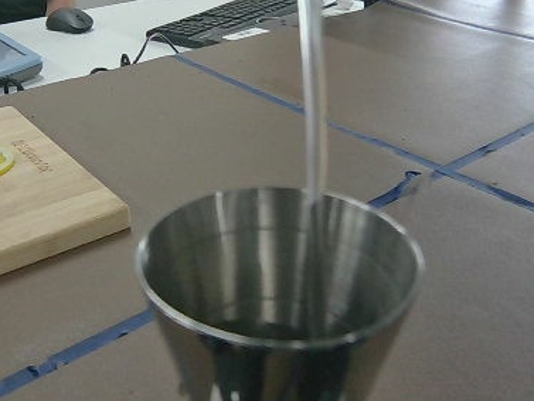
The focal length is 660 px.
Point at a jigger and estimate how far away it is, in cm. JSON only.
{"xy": [279, 302], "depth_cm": 15.3}
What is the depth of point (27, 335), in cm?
36.1
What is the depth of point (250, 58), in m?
0.806
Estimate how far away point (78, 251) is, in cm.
43.4
